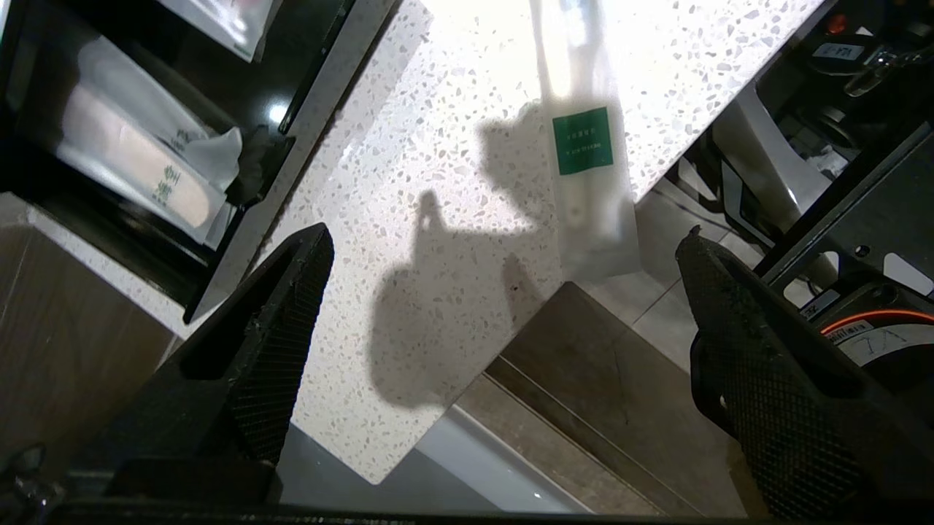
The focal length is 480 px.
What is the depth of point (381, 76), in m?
0.250
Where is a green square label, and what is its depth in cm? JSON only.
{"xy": [581, 130], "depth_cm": 23.0}
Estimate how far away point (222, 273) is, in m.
0.263
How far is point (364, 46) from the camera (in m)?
0.236
